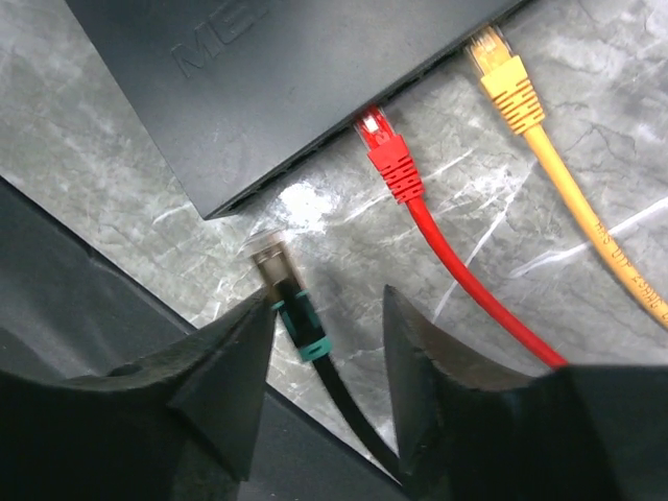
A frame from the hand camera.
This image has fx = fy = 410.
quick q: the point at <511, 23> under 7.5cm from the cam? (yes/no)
No.

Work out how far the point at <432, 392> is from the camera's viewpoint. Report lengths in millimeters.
Around 68mm.

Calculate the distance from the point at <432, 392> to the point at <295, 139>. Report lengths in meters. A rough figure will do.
I get 0.10m.

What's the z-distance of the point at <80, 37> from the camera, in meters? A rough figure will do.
Close to 0.18m.

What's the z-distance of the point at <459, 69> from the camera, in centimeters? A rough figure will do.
The depth is 15cm.

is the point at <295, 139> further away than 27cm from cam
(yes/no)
No.

